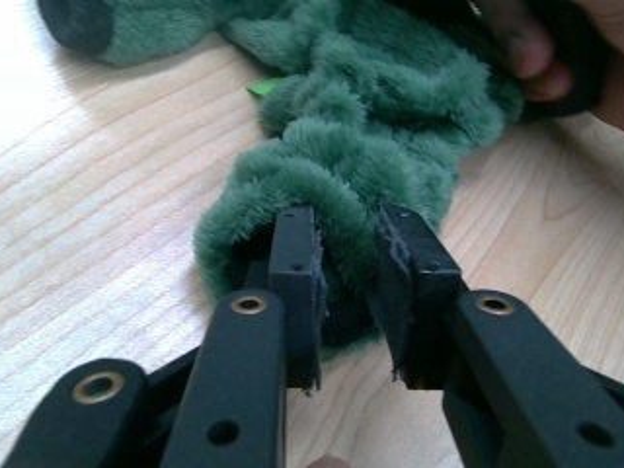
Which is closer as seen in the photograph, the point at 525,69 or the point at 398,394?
the point at 398,394

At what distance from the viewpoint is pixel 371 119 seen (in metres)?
0.133

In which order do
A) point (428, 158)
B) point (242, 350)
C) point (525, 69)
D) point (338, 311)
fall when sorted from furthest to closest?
point (525, 69)
point (428, 158)
point (338, 311)
point (242, 350)

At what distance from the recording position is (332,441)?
0.317 feet

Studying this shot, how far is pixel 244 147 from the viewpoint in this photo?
13.5cm

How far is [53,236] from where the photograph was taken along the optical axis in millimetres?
101

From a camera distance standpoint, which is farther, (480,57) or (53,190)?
(480,57)

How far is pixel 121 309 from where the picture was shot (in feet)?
0.320

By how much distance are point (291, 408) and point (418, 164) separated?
70mm

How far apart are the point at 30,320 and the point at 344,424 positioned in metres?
0.074

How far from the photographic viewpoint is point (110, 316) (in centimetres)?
9.6

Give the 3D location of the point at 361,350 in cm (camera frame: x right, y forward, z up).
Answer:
(1.2, 10.0, -2.7)

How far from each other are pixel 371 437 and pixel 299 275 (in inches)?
2.08

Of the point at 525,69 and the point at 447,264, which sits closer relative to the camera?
the point at 447,264

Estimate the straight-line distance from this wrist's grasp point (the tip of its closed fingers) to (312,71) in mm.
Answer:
57

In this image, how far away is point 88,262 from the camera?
0.331ft

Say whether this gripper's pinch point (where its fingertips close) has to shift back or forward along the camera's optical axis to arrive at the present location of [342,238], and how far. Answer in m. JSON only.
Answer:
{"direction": "back", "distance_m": 0.019}

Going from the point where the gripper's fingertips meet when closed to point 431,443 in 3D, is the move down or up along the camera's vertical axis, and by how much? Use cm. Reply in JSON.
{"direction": "down", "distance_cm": 4.4}

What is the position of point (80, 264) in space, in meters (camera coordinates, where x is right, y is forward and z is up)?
(-0.055, 0.100, -0.007)

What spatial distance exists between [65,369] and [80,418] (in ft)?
0.144

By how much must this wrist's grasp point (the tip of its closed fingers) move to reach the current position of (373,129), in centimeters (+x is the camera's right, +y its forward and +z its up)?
(1.2, 1.7, 4.0)

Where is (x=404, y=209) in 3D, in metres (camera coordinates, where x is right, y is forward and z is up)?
(0.021, 0.097, 0.006)

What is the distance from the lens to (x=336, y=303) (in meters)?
0.097

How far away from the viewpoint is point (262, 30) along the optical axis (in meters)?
0.152

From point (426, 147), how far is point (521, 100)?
0.064 meters

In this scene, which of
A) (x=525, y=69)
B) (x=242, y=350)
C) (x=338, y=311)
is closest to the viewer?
(x=242, y=350)

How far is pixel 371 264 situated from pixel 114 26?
0.104m
